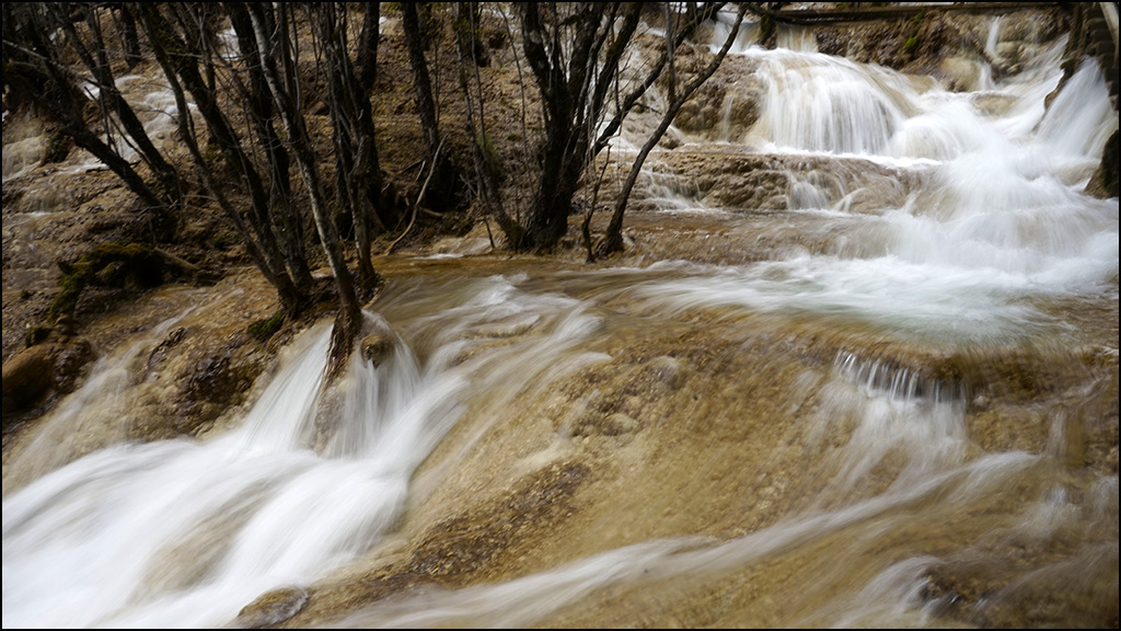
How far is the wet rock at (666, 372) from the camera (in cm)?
409.8
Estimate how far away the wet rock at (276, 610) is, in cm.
313.4
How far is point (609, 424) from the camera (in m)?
3.928
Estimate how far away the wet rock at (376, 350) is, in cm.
501.2
